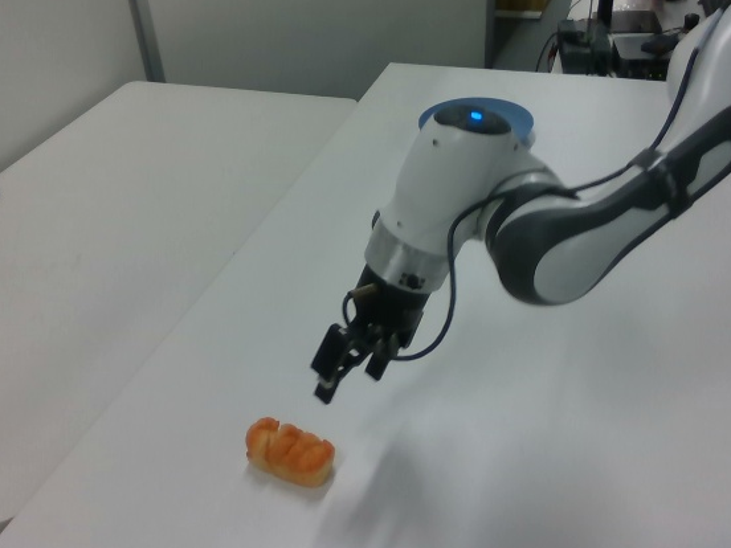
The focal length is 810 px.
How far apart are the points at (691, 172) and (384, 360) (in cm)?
39.2
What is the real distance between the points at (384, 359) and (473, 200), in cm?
25.8
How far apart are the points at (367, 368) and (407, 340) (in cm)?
6.1
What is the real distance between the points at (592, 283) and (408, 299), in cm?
18.1
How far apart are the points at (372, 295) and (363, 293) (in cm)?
1.3
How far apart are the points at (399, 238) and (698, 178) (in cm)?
26.9
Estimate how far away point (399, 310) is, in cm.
81.6
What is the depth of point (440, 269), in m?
0.789
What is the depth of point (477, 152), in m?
0.720
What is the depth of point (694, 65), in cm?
72.0
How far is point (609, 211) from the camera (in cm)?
69.3
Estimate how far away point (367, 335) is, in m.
0.841
